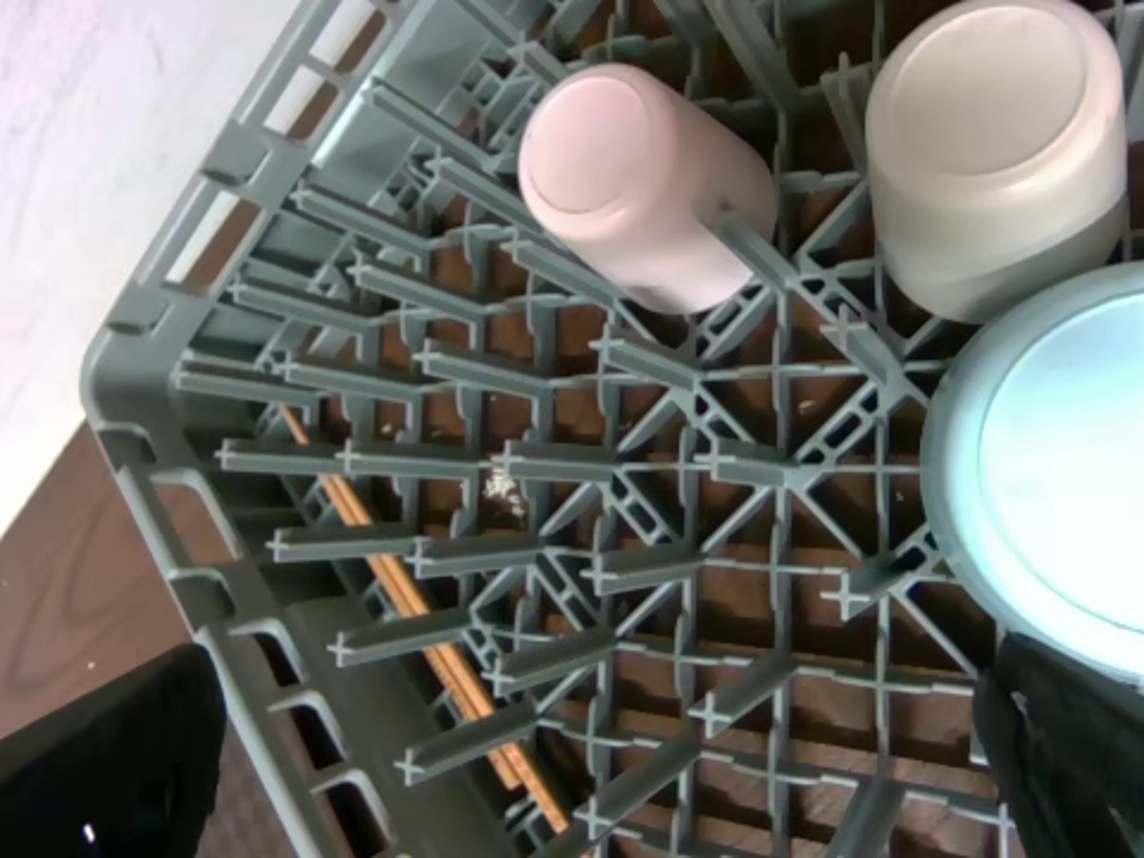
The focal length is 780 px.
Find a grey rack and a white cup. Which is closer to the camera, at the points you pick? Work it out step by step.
Grey rack: pixel (301, 275), depth ≈ 42.2 cm
White cup: pixel (995, 110), depth ≈ 18.9 cm
Comparison: 18.9 < 42.2
Answer: white cup
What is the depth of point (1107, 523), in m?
0.181
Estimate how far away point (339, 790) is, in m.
0.330
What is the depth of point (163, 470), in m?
0.378
